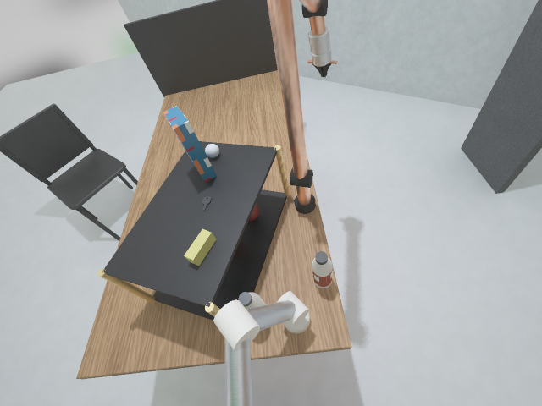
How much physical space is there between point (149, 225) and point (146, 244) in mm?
59

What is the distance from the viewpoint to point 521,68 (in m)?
1.349

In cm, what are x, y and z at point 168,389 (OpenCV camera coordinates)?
(-53.9, 97.8, 136.1)

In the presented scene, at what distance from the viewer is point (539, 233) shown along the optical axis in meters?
1.477

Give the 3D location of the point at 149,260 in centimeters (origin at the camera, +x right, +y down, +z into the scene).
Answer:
(-29.5, 13.9, 63.2)

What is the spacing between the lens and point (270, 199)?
0.960 m

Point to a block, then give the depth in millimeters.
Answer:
[200, 247], 586 millimeters

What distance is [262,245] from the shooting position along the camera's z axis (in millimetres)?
852

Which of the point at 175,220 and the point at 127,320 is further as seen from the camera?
the point at 127,320

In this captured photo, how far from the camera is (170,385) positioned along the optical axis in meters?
1.370

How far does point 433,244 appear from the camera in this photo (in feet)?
5.100

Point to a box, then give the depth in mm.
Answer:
[190, 142], 646 mm

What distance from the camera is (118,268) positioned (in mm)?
634

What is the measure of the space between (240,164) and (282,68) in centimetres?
31.2

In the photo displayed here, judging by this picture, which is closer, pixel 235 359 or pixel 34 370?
pixel 235 359

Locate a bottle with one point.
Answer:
[322, 270]

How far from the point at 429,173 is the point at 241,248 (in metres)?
1.620

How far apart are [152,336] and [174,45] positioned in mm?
1398

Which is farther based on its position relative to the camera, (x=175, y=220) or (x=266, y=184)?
(x=266, y=184)

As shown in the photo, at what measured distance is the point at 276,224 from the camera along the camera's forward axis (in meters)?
0.893
